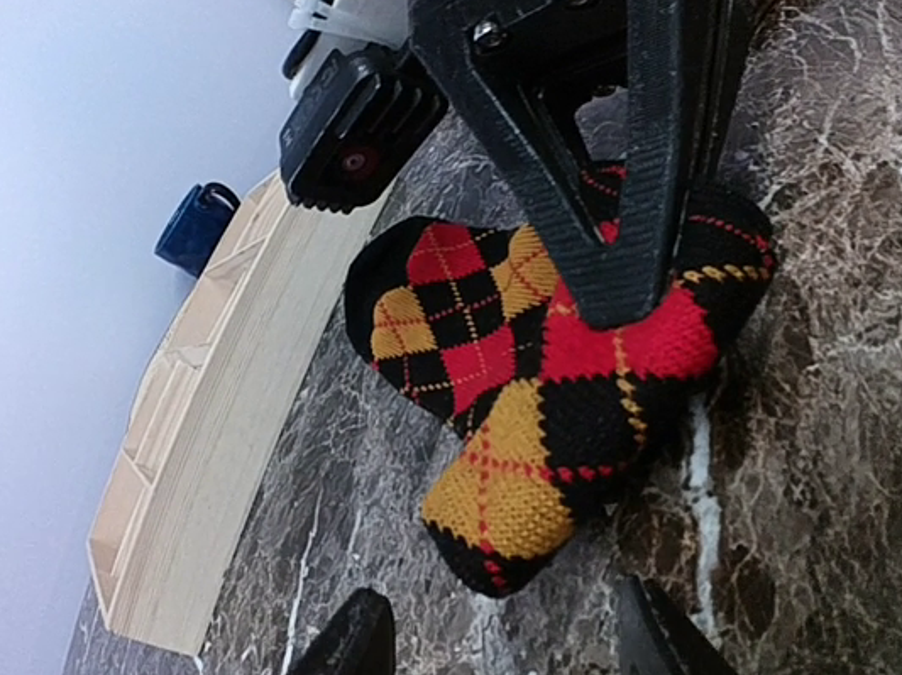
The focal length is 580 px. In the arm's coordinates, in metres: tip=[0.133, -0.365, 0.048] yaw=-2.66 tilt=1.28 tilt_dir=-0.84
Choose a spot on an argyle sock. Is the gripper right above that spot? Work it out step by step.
Argyle sock: at (461, 312)
Where the gripper would land: (621, 650)
Error right in the picture ≈ -0.045 m
Error up in the picture ≈ 0.130 m
Picture right, in the arm's axes = (cos(yaw), sin(yaw)) = (cos(-2.66), sin(-2.66)) = (-0.886, -0.463)
Picture up, in the arm's axes = (-sin(yaw), cos(yaw)) = (0.463, -0.886)
Move = error right · picture right + error up · picture up = -0.045 · (-0.886, -0.463) + 0.130 · (0.463, -0.886) = (0.100, -0.094) m
Goal = tip + move = (0.133, -0.365) + (0.100, -0.094) = (0.233, -0.459) m
Length of the move = √(0.100² + (-0.094)²) = 0.137 m
Lined up (within 0.02 m)? 0.137 ≥ 0.02, so no
